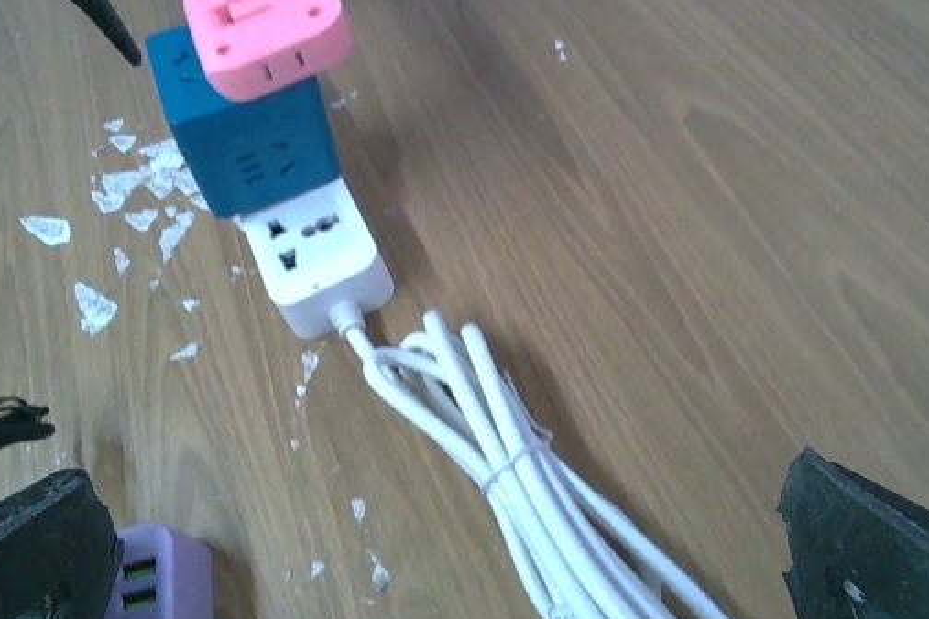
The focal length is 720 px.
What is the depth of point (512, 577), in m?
0.250
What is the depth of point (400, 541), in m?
0.262
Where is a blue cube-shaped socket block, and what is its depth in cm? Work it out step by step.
Location: (261, 151)
Edge pixels: (175, 133), (316, 81)
Apparent size = sqrt((316 - 175)^2 + (133 - 81)^2) = 150 px
Real size ≈ 5.6 cm
Distance from the camera = focal length * real size / apparent size = 720 * 5.6 / 150 = 26.9 cm
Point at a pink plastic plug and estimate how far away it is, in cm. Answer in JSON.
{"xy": [264, 11], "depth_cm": 26.7}
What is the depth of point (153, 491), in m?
0.287
